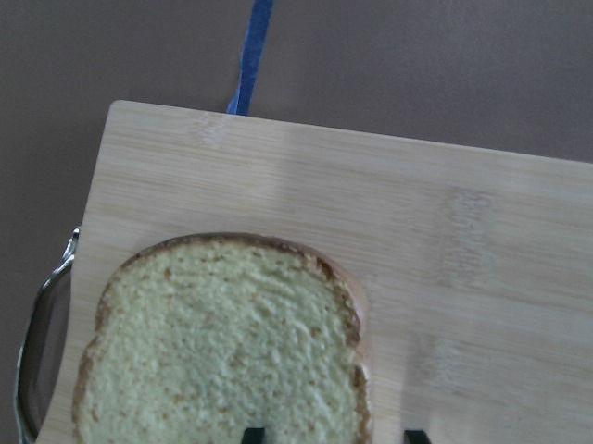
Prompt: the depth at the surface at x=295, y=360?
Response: 15.0 cm or so.

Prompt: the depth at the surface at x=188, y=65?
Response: 20.9 cm or so.

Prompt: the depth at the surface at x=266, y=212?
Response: 17.8 cm or so.

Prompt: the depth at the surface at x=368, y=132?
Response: 18.9 cm or so.

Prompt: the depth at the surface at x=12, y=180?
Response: 22.0 cm or so.

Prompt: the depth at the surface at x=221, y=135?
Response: 18.6 cm or so.

